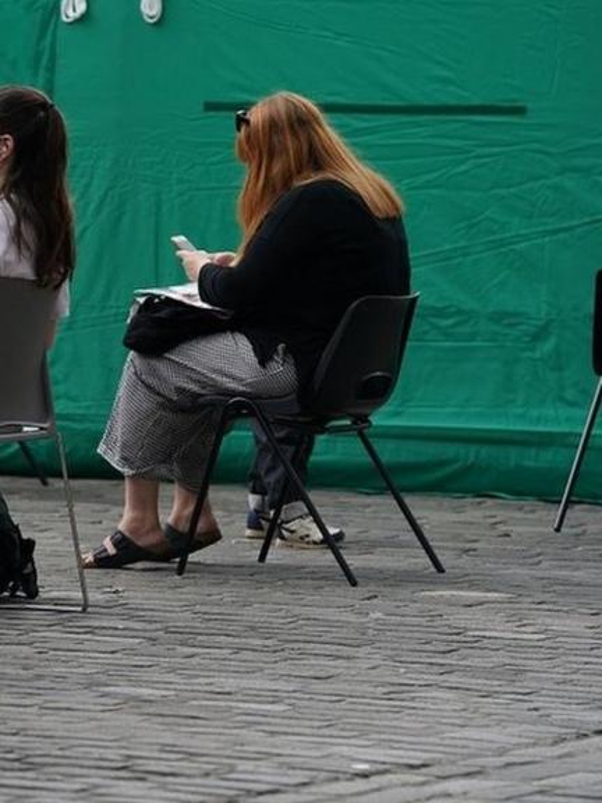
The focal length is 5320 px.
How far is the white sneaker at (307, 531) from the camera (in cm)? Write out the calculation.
Edges: (277, 532), (344, 532)
Actual span parallel to the image plane ≈ 24.5 cm
Span in pixels = 344 − 277 = 67 px
Depth = focal length × actual span / span in pixels = 5320 × 24.5 / 67 = 1945.4 cm
